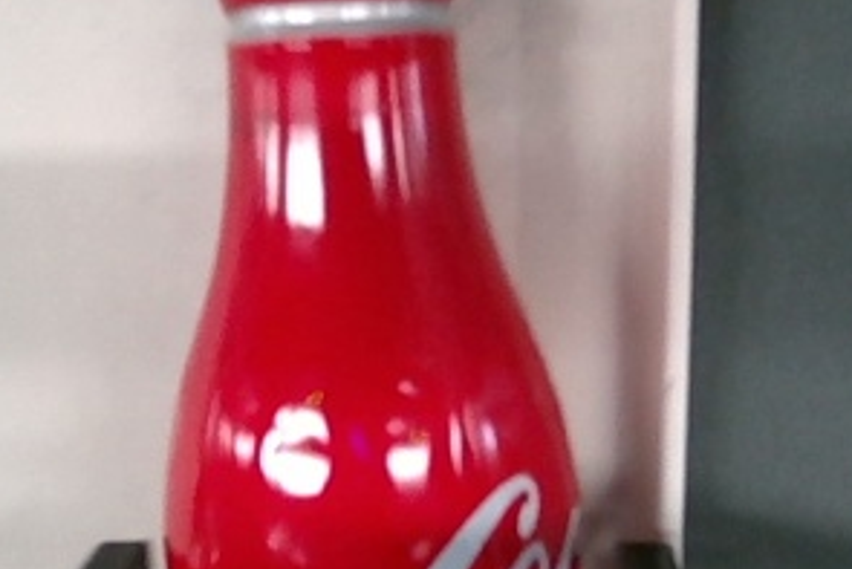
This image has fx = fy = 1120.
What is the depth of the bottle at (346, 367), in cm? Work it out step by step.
Real span ≈ 4.2 cm
Edge pixels: (185, 370), (541, 364)
Span in the image = √((541 - 185)² + (370 - 364)²) = 356 px
Distance from the camera = focal length × real span / span in the image = 1120 × 4.2 / 356 = 13.2 cm
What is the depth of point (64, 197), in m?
0.17
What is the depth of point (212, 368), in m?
0.13
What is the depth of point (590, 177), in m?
0.17
